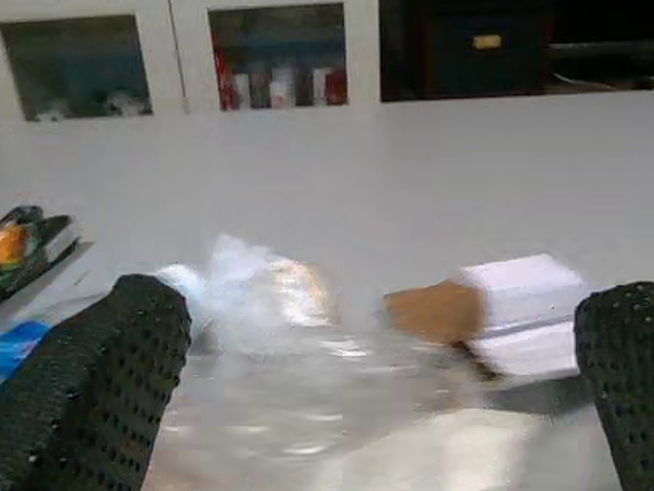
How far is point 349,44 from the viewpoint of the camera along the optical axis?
1078mm

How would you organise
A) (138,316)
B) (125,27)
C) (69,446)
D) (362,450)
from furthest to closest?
(125,27) > (362,450) > (138,316) > (69,446)

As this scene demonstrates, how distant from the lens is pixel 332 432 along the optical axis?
15.2cm

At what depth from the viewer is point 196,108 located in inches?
43.99

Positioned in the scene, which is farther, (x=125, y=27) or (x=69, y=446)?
(x=125, y=27)

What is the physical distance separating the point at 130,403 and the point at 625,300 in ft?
0.244

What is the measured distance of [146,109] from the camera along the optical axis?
1168 mm

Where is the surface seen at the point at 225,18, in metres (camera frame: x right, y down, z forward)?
(-0.179, -0.402, 1.067)

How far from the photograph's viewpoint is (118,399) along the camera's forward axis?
0.245ft

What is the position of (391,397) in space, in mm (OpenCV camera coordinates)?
(18, 43, 165)

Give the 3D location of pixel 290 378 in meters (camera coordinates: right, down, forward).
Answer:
(-0.010, 0.038, 0.171)

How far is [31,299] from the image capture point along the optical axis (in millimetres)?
312

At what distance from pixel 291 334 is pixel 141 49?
0.968 m

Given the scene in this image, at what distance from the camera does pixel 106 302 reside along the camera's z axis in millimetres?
87

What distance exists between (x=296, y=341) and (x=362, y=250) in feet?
0.365

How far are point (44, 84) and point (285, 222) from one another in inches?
36.83

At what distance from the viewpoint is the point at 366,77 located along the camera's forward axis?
110.7 centimetres

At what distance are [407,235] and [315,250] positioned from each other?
0.186 ft

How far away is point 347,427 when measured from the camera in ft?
0.503

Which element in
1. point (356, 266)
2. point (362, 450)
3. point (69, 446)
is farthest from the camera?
point (356, 266)

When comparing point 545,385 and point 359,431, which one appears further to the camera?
point 545,385

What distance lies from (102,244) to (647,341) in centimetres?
34.0
